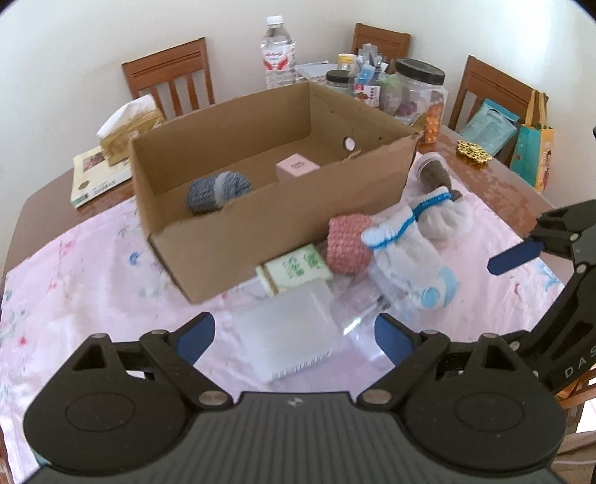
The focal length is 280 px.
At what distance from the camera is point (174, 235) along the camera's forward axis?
0.19 m

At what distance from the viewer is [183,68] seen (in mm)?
965

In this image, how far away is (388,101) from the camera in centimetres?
43.7

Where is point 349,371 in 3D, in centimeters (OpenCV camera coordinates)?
(4.7, 10.4, 22.0)

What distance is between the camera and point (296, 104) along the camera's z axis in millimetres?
400

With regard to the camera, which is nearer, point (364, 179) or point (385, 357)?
point (385, 357)

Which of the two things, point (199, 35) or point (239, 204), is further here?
point (199, 35)

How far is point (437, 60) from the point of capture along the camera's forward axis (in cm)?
91.2

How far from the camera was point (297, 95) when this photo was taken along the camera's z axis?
1.278 feet

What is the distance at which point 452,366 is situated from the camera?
79mm

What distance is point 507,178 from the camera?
15.64 inches

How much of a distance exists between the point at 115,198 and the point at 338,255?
379mm

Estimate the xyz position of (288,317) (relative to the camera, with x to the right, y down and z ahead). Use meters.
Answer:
(-0.005, 0.052, 0.212)

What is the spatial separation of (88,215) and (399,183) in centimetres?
48.2

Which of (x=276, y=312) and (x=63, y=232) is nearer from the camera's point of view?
(x=276, y=312)

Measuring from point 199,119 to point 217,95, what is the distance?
3.471ft

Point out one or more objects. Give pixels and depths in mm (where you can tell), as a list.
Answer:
- pink carton (298, 168)
- grey-blue yarn ball (218, 190): 317 mm
- green pack (298, 268): 265 mm
- white plastic case (287, 335): 204 mm
- pink knit roll (348, 244): 265 mm
- box (283, 220): 243 mm

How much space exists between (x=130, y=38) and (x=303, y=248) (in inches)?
48.85
